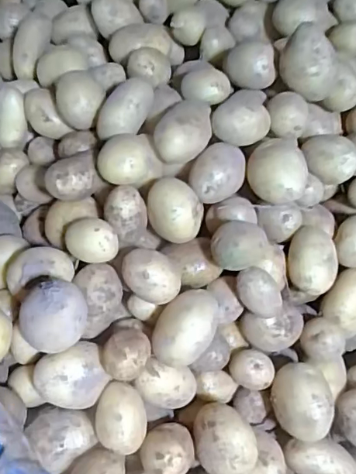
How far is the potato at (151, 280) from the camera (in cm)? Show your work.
Edges: (121, 275), (181, 275)
Actual size: about 4.4 cm
Size in the image = 181 - 121 = 60 px
Focal length: about 490 px
Depth = focal length * actual size / size in the image = 490 * 4.4 / 60 = 35.9 cm
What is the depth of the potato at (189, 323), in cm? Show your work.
Edges: (187, 290), (187, 366)
Actual size: about 5.6 cm
Size in the image = 366 - 290 = 76 px
Depth = focal length * actual size / size in the image = 490 * 5.6 / 76 = 36.1 cm
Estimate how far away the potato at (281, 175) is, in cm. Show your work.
Edges: (277, 138), (277, 204)
Actual size: about 5.2 cm
Size in the image = 204 - 138 = 66 px
Depth = focal length * actual size / size in the image = 490 * 5.2 / 66 = 38.6 cm
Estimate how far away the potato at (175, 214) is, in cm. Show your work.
Edges: (175, 177), (175, 243)
Actual size: about 5.1 cm
Size in the image = 243 - 177 = 66 px
Depth = focal length * actual size / size in the image = 490 * 5.1 / 66 = 37.9 cm
